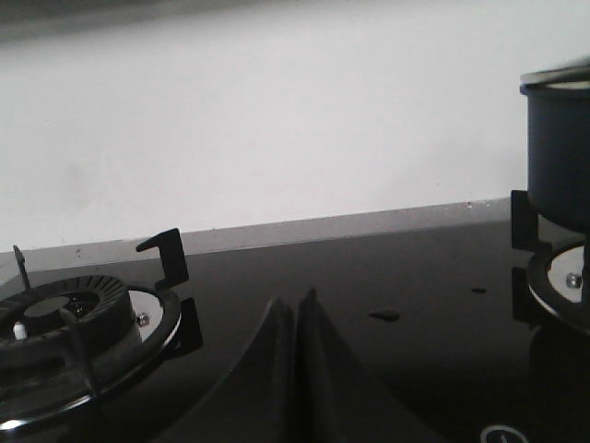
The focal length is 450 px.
distance camera the pot at [558, 152]
(1) 0.47 m (2) 0.27 m (3) 0.15 m
(2)
Order the spot at [81, 324] and the spot at [24, 197] by distance to the camera: which is closest?
(1) the spot at [81, 324] (2) the spot at [24, 197]
(1)
What is the distance between the camera and the spot at [90, 362]?
(1) 0.16 m (2) 0.28 m
(2)
